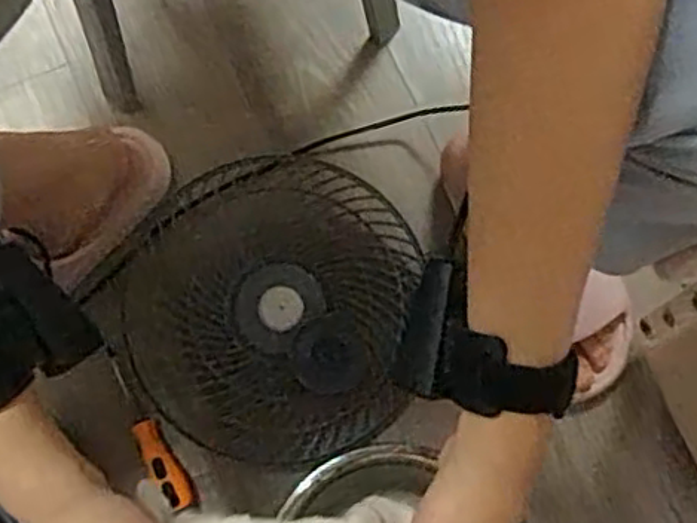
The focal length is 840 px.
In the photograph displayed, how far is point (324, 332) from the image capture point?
0.740 m

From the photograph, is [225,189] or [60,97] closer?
[225,189]

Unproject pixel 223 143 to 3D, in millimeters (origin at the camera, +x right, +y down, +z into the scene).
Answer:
(-120, -114, 815)

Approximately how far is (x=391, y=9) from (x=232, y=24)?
15.9 centimetres

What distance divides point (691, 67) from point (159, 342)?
0.517m

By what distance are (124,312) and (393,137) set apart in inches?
11.45

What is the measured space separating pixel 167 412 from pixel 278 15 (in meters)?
0.400

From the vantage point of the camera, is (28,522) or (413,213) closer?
(28,522)

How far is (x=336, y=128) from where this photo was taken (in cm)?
79.3

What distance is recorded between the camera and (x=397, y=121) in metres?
0.797

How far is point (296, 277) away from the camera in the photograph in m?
0.746

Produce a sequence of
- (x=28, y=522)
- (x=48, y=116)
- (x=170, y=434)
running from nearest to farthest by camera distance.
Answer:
(x=28, y=522)
(x=170, y=434)
(x=48, y=116)

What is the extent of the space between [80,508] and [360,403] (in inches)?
14.22

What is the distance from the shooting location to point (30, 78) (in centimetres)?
82.1

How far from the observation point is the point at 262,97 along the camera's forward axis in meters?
0.816

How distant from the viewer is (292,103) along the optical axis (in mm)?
809

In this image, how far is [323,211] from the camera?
754 mm

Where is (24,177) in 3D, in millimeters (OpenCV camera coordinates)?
(-251, -65, 658)

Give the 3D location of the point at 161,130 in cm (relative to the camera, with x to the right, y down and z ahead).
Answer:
(-18.1, -12.7, 82.0)

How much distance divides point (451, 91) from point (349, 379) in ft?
1.015

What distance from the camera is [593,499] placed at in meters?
0.722

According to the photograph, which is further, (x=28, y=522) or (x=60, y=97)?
(x=60, y=97)

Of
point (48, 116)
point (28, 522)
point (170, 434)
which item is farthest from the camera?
point (48, 116)
